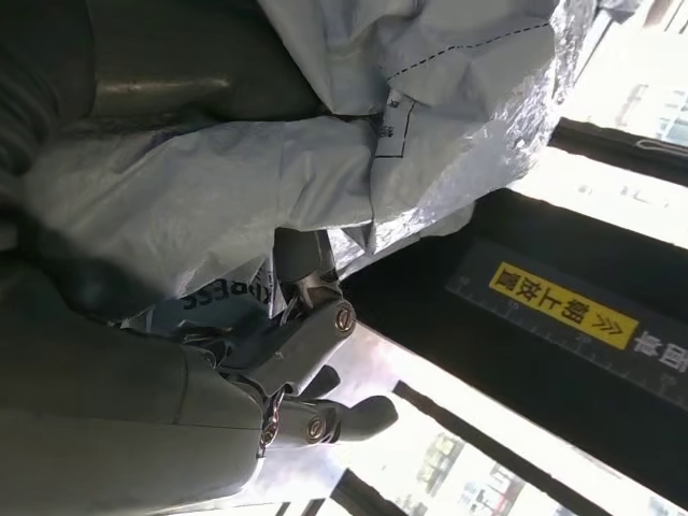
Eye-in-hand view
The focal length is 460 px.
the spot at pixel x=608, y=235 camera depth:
294 mm.
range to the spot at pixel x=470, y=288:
314 mm.
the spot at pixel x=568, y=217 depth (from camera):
307 mm.
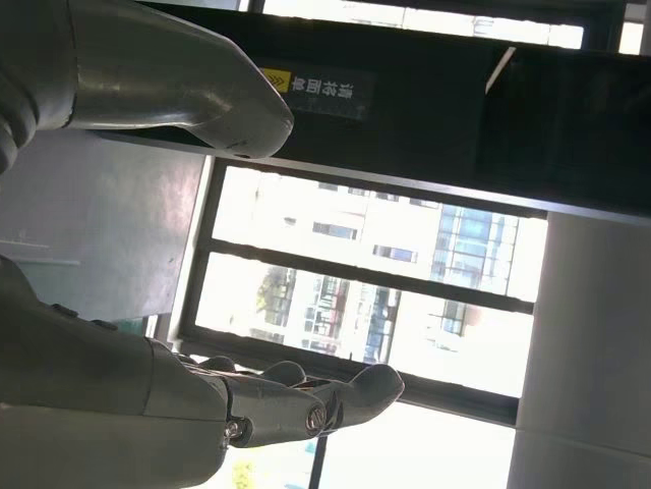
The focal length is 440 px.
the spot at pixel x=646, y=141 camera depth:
360 mm.
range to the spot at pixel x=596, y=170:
360 mm.
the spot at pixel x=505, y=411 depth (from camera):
1629 mm.
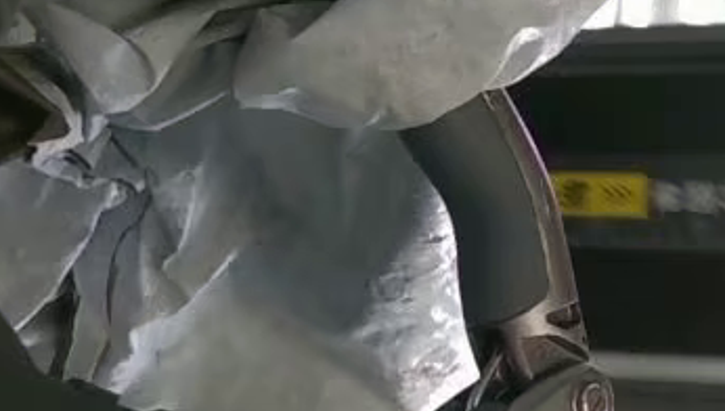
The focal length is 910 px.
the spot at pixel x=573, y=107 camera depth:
407 mm.
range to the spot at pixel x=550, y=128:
407 mm.
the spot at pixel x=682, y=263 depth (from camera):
354 mm.
